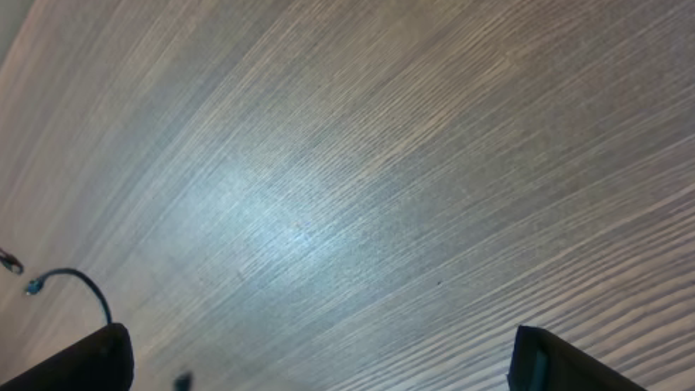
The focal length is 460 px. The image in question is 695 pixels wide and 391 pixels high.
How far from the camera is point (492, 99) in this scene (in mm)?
315

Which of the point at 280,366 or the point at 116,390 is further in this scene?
the point at 280,366

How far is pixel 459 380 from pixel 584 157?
196mm

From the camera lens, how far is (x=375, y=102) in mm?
348

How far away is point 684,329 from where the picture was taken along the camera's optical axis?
0.301 m

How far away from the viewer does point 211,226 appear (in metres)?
0.439

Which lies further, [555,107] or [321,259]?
[321,259]

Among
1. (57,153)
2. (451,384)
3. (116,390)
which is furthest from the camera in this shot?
(57,153)

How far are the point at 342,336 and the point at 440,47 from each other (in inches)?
9.95

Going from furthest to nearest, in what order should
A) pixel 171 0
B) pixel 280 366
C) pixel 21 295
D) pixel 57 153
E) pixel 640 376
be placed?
pixel 21 295, pixel 57 153, pixel 280 366, pixel 171 0, pixel 640 376

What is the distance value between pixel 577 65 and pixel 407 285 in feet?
0.651

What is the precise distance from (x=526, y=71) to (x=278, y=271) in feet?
0.859

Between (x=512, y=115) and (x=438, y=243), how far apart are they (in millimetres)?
108

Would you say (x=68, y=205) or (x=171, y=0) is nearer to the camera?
(x=171, y=0)

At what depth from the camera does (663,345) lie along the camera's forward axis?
30.8 centimetres

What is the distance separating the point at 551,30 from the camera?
292mm

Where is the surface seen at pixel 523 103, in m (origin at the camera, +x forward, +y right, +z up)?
(0.308, 0.117, 0.061)

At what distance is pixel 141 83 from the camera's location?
0.436 meters

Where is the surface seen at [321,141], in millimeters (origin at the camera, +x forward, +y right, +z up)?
(373, -22, 44)

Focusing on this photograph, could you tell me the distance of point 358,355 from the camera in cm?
40.3

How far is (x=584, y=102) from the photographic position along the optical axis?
11.58 inches

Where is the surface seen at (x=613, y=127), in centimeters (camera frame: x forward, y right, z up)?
(29.1, 16.6, 4.3)

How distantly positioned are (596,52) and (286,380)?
0.376 m
